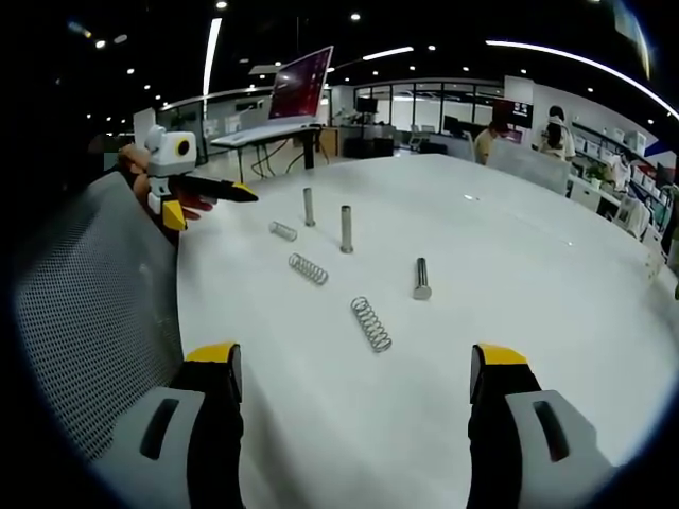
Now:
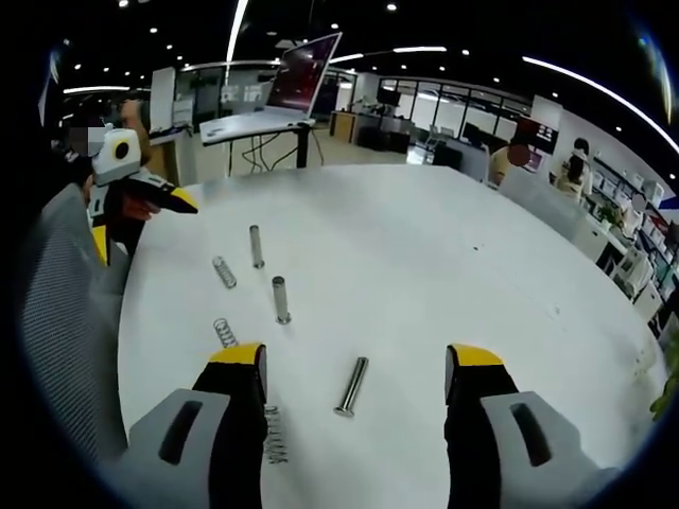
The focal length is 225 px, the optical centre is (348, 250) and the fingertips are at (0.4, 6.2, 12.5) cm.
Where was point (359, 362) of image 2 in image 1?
[420, 260]
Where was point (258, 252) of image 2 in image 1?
[310, 213]
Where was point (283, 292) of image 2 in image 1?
[349, 218]
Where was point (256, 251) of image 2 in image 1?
[308, 212]
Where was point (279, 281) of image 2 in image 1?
[346, 209]
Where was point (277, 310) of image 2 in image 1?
[342, 239]
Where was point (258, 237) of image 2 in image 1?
[311, 197]
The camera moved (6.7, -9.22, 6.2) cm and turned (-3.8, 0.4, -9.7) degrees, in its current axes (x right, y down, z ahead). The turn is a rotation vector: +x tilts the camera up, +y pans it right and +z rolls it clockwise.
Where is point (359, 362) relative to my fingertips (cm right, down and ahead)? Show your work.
In image 1: (420, 260)
Lens distortion: too large to triangulate
Depth by eye ≈ 18.8 cm
Right of the camera ≈ 1.1 cm
Down from the camera ≈ 10.3 cm
From the fingertips = (right, down, depth) − fingertips = (1.1, 10.3, 18.8) − (0.4, 6.2, 12.5) = (0.7, 4.1, 6.3) cm
Between the fingers? no
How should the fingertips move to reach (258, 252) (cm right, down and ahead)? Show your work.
In image 1: (310, 213)
Lens distortion: small
With the camera's turn undone = (310, 213) rotated by (3.8, -0.4, 9.7) degrees = (316, 191)
Parallax in y = 191 − 252 = -61 px
Pixels from centre = 191 − 250 = -59 px
Depth = (focal length × move down − pixels from centre × move ahead) ÷ parallax = (225 × (-9.22) − (-59) × 6.2) ÷ (-61) = (-2074.5 − (-365.8)) ÷ (-61) = -1708.7 ÷ (-61) = 28.0 cm
Right of the camera ≈ -11.8 cm
Down from the camera ≈ 0.3 cm
From the fingertips = (right, down, depth) − fingertips = (-11.8, 0.3, 28.0) − (0.4, 6.2, 12.5) = (-12.2, -5.9, 15.5) cm
Between the fingers? no
